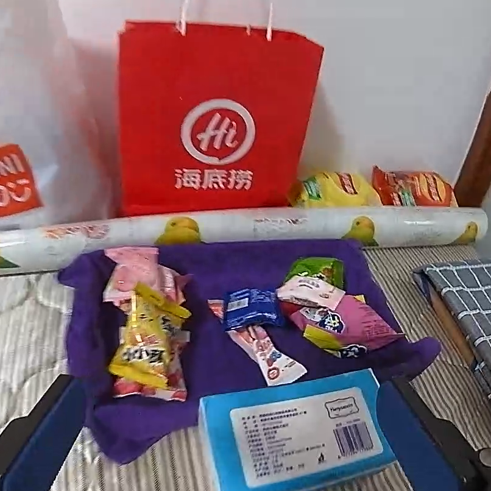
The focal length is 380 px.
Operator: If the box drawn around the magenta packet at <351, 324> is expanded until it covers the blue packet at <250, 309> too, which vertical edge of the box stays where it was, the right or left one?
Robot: right
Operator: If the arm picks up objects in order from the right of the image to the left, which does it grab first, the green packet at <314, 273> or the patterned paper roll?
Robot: the green packet
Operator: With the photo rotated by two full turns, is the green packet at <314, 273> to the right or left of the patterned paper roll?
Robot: right
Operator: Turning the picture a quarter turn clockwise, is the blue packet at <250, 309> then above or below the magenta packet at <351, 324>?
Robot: above
